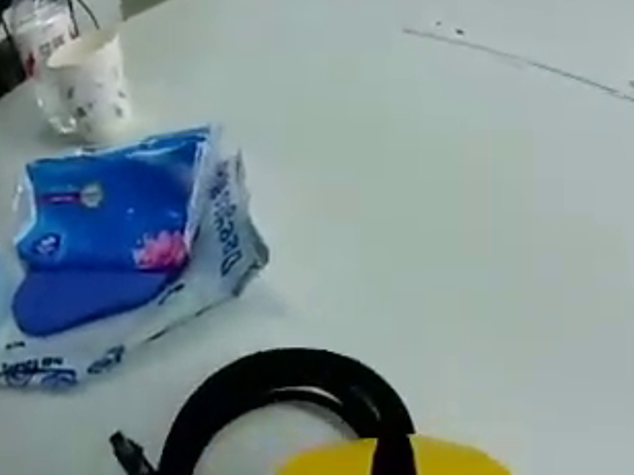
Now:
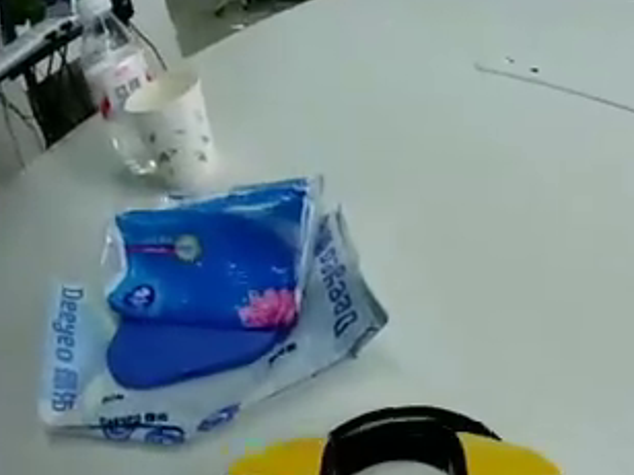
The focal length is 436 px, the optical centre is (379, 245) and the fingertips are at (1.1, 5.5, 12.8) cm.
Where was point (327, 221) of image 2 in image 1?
[225, 167]
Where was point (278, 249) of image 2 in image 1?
[174, 193]
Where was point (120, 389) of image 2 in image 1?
[22, 336]
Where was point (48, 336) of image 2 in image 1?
out of view
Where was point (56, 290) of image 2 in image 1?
out of view
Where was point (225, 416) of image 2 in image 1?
[113, 357]
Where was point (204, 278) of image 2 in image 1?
[105, 224]
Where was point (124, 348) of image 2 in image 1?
[29, 296]
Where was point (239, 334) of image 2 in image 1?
[133, 276]
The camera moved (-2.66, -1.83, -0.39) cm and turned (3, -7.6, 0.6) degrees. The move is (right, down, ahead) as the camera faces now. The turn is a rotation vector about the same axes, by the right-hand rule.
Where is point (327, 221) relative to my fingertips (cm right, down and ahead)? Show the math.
Same point in image 1: (225, 167)
Lens distortion: too large to triangulate
Depth ≈ 26.3 cm
Right of the camera = (x − centre x) × depth / focal length = (327 − 379) × 26.3 / 436 = -3.1 cm
Down from the camera = (y − centre y) × depth / focal length = (221 − 245) × 26.3 / 436 = -1.4 cm
Offset = (right, down, depth) − fingertips = (-3.1, -1.4, 26.3) − (1.1, 5.5, 12.8) = (-4.2, -6.9, 13.5) cm
Would the fingertips close on that exact spot? no
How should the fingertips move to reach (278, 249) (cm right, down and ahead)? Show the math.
Same point in image 1: (174, 193)
Lens distortion: too large to triangulate
Depth ≈ 23.8 cm
Right of the camera = (x − centre x) × depth / focal length = (278 − 379) × 23.8 / 436 = -5.5 cm
Down from the camera = (y − centre y) × depth / focal length = (249 − 245) × 23.8 / 436 = 0.2 cm
Offset = (right, down, depth) − fingertips = (-5.5, 0.2, 23.8) − (1.1, 5.5, 12.8) = (-6.6, -5.3, 11.0) cm
Would the fingertips close on that exact spot? no
